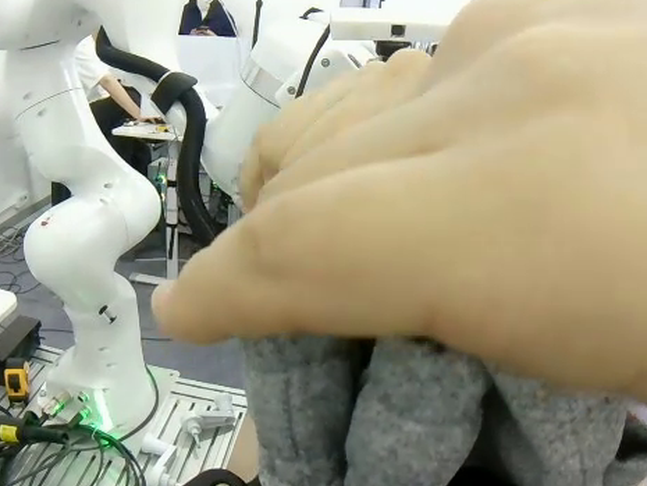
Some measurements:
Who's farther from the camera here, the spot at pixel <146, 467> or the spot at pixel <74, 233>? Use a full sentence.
Of the spot at pixel <146, 467> and the spot at pixel <74, 233>, the one sitting further away is the spot at pixel <146, 467>.
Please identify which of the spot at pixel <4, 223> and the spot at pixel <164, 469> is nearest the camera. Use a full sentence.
Looking at the spot at pixel <4, 223> and the spot at pixel <164, 469>, what sits nearer the lens is the spot at pixel <164, 469>.
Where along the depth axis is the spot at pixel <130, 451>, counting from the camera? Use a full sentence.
The distance between the lens and the spot at pixel <130, 451> is 70.4 cm.
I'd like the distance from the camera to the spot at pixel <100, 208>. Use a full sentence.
The z-distance from the camera to the spot at pixel <100, 208> is 64.6 cm.
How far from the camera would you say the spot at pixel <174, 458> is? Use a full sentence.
Measured from the camera, the spot at pixel <174, 458> is 72.3 cm away.
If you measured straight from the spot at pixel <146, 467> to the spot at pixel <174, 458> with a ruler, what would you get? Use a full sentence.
Measured point to point, the spot at pixel <146, 467> and the spot at pixel <174, 458> are 4.9 cm apart.
